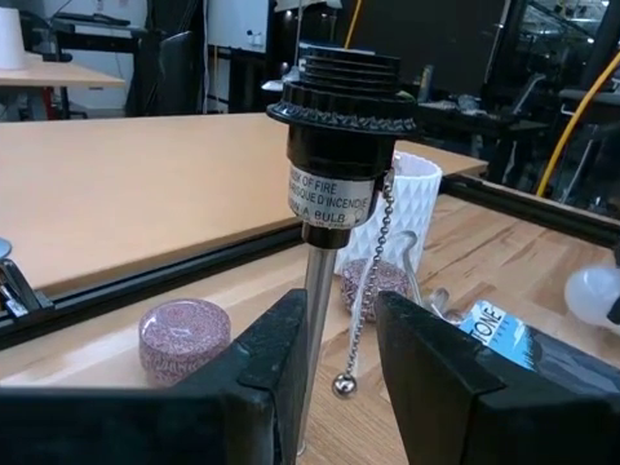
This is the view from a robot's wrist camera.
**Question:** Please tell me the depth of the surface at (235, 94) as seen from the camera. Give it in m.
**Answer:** 3.735 m.

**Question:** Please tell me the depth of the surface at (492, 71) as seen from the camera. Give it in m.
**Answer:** 2.784 m.

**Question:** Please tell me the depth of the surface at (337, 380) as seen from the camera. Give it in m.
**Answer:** 0.297 m.

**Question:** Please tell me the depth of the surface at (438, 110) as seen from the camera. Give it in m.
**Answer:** 2.146 m.

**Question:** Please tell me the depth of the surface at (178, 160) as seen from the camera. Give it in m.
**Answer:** 0.764 m.

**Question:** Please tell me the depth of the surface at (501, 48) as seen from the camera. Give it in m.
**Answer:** 2.778 m.

